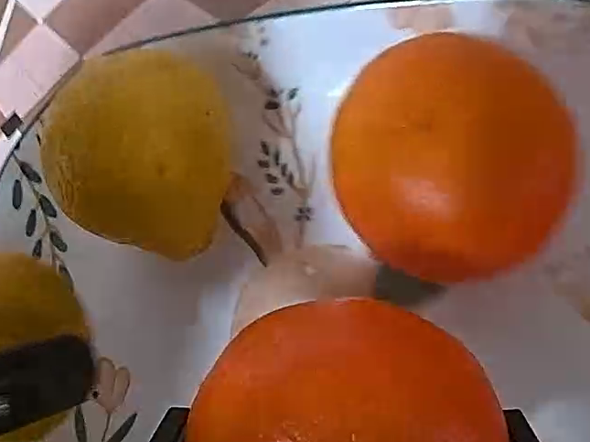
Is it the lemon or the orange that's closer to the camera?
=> orange
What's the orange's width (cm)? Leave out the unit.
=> 6.2
